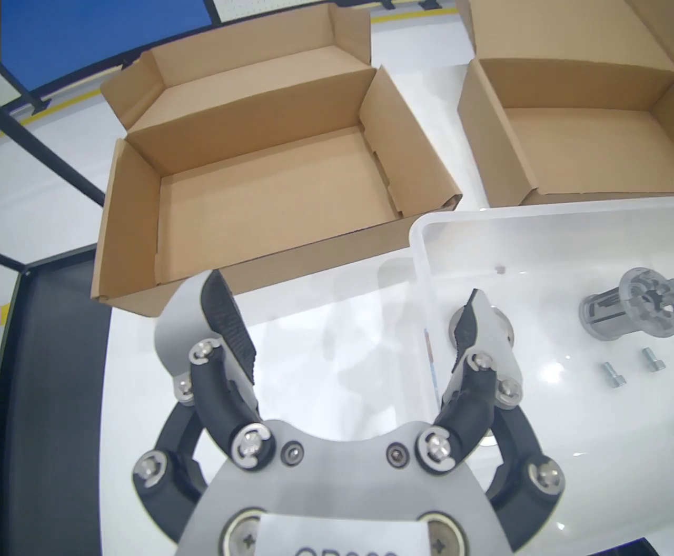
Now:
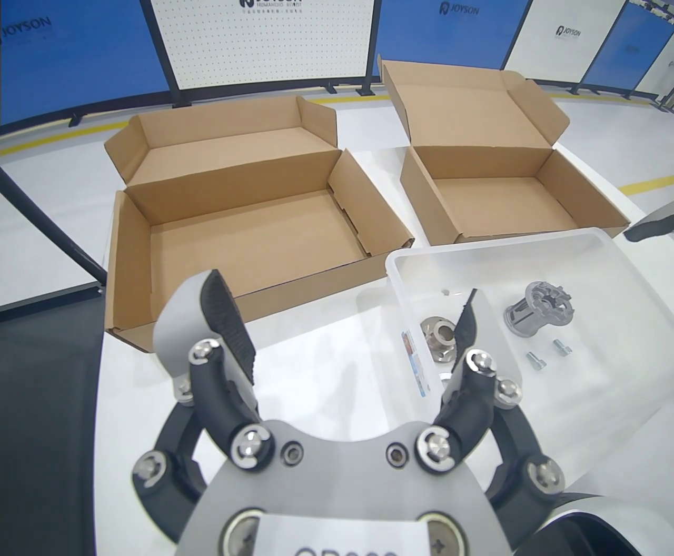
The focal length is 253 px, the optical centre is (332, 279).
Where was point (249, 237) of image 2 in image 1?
[261, 190]
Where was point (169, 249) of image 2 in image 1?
[178, 204]
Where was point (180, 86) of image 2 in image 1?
[222, 18]
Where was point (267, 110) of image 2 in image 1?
[292, 26]
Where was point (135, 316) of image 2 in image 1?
[132, 281]
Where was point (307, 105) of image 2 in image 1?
[340, 12]
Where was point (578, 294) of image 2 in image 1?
out of view
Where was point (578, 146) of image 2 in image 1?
out of view
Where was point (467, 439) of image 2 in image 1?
on the gripper
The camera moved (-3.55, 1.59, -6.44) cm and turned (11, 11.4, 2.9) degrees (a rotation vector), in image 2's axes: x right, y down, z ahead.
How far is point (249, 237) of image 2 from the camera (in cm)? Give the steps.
In image 1: (261, 190)
Lens distortion: small
Corrected for the turn = (261, 190) rotated by (-11, -11.4, -2.9) degrees = (204, 242)
Parallax in x = 204 - 249 = -45 px
Pixels from centre = 204 - 332 = -128 px
Depth = (focal length × move right - pixels from centre × move ahead) / parallax = (253 × (-3.55) - (-128) × (-6.44)) / (-45) = (-898.15 - 824.32) / (-45) = -1722.47 / (-45) = 38.3 cm
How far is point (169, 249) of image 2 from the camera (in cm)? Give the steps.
In image 1: (178, 204)
Lens distortion: small
Corrected for the turn = (178, 204) rotated by (-11, -11.4, -2.9) degrees = (103, 257)
Parallax in x = 103 - 169 = -66 px
Pixels from centre = 103 - 332 = -229 px
Depth = (focal length × move right - pixels from centre × move ahead) / parallax = (253 × (-3.55) - (-229) × (-6.44)) / (-66) = (-898.15 - 1474.76) / (-66) = -2372.91 / (-66) = 36.0 cm
